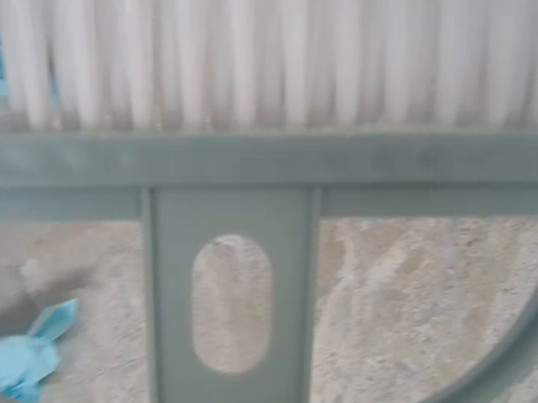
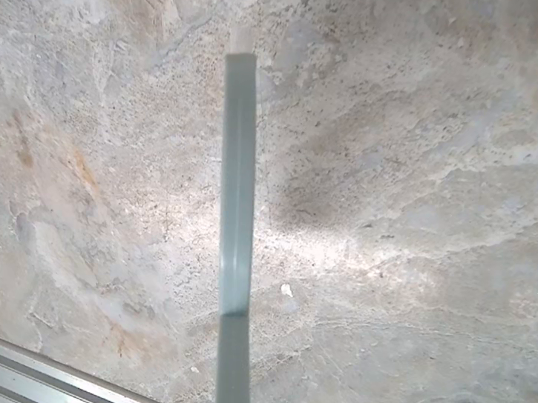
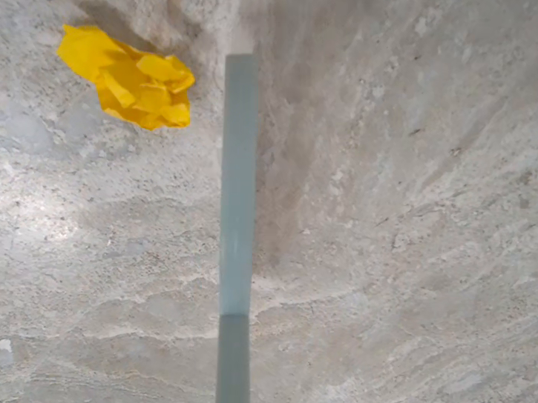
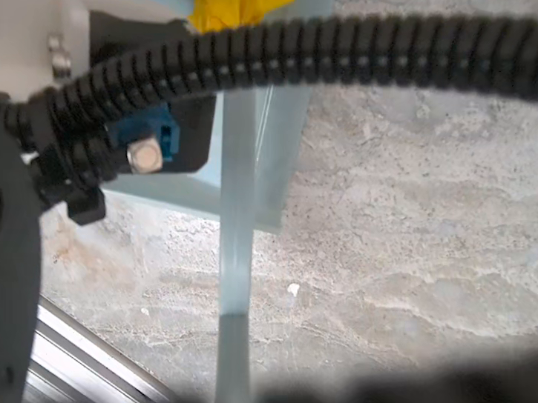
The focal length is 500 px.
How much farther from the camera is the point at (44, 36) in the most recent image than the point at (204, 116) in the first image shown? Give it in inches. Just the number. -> 1.9
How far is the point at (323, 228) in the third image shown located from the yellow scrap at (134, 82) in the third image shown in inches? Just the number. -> 4.0
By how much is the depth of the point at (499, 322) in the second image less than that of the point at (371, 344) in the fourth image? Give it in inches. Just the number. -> 1.5
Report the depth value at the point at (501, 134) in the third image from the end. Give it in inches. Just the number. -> 8.2
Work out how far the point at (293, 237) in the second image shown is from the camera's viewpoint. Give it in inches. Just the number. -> 9.7
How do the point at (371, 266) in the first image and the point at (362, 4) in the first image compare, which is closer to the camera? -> point at (362, 4) in the first image
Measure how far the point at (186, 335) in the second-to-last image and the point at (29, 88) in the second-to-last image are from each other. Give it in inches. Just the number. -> 4.8
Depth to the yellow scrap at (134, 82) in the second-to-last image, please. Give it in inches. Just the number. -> 7.0
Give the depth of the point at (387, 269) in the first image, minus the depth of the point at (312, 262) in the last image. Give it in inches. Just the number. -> -1.9
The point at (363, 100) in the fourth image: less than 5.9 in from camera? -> no
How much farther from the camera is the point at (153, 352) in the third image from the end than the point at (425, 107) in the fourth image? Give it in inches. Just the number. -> 3.1
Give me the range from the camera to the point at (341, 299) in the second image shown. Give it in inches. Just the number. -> 9.7
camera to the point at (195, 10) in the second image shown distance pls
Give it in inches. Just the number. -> 9.2
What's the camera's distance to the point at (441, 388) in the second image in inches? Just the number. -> 9.5
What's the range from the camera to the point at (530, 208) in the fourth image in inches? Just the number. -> 9.0
